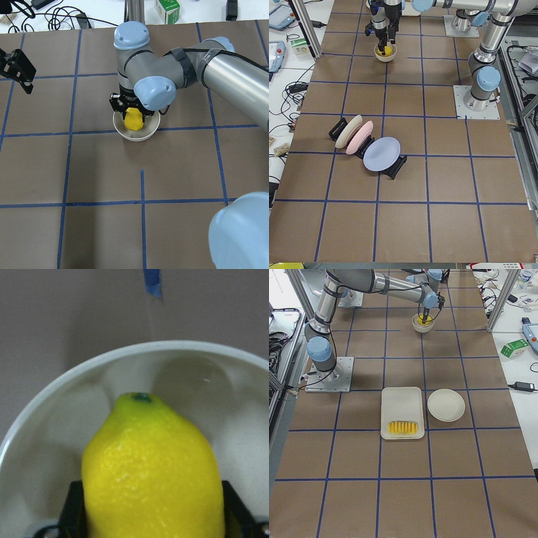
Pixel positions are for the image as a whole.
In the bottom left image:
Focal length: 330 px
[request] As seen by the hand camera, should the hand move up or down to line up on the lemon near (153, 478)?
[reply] Up.
